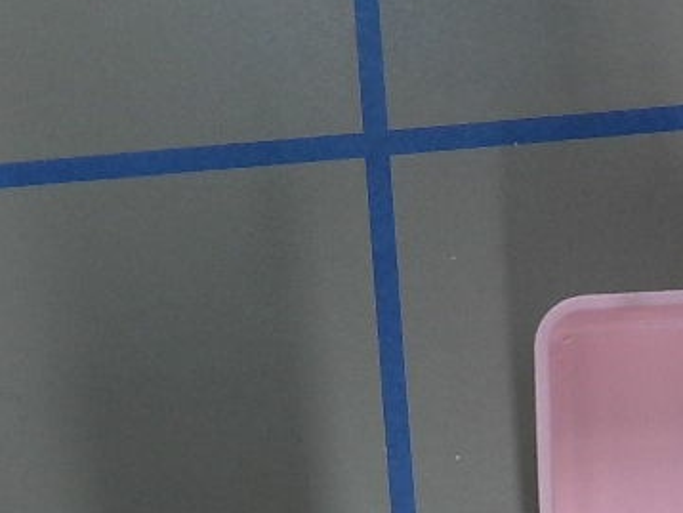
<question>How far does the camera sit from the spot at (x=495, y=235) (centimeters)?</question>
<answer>35.4 cm</answer>
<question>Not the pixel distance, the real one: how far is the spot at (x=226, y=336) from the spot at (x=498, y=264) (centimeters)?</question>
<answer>11.5 cm</answer>
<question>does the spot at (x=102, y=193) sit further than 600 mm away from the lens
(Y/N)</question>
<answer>N</answer>
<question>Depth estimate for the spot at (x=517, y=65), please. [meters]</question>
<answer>0.358 m</answer>
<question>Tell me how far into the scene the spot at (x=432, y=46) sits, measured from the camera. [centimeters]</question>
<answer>36.3 cm</answer>
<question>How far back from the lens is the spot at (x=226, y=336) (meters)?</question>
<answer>0.365 m</answer>
